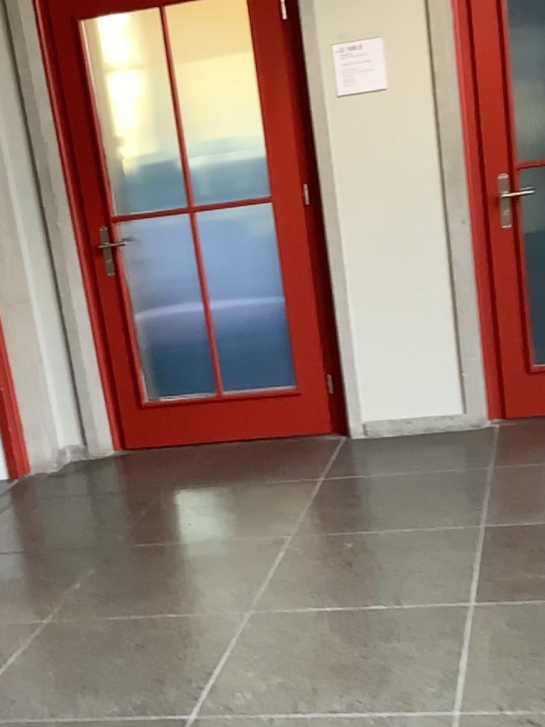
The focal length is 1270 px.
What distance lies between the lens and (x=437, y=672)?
3.33 meters

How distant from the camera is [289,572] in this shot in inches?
166

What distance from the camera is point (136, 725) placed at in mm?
3244

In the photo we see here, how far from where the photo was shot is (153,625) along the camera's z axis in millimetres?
3905
